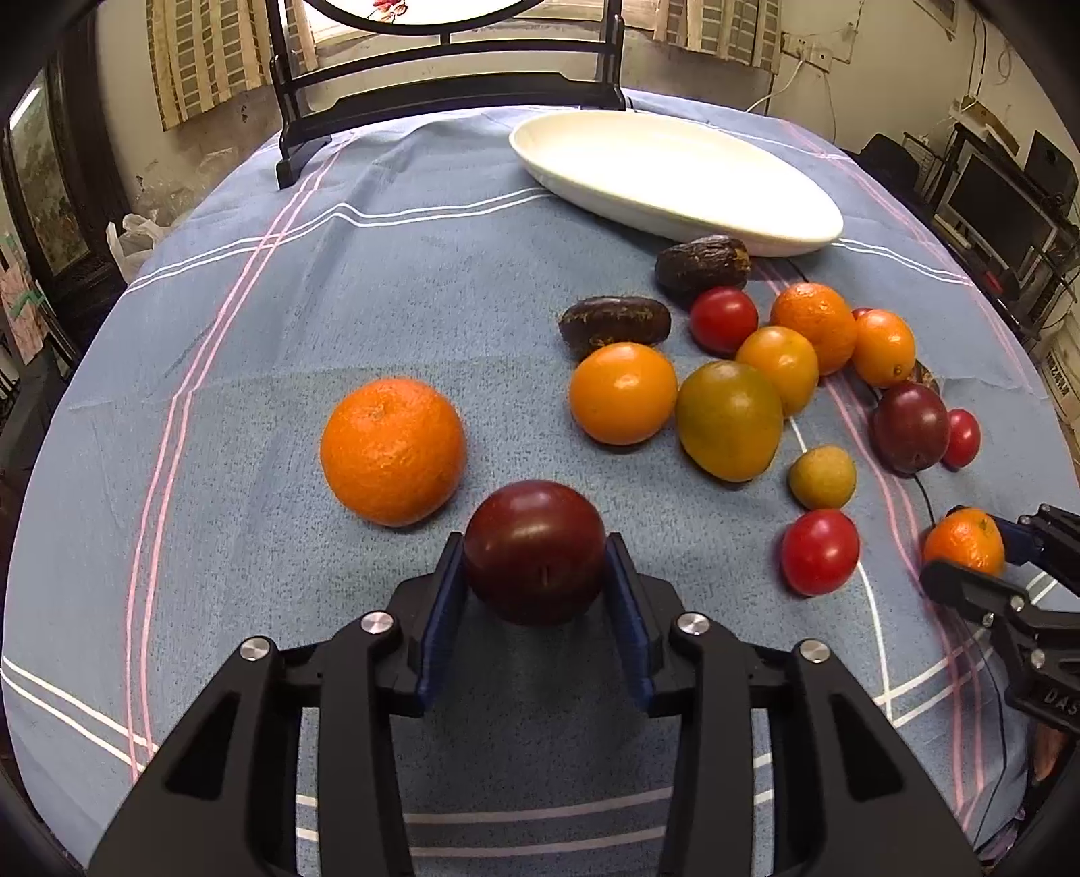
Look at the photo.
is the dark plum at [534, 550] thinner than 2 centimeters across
no

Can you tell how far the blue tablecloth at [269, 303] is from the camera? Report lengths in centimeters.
18.6 centimeters

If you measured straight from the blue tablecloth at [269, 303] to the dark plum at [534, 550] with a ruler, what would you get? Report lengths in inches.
7.9 inches

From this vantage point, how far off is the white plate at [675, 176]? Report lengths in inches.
10.5 inches

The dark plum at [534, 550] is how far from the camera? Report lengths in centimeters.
9.2 centimeters

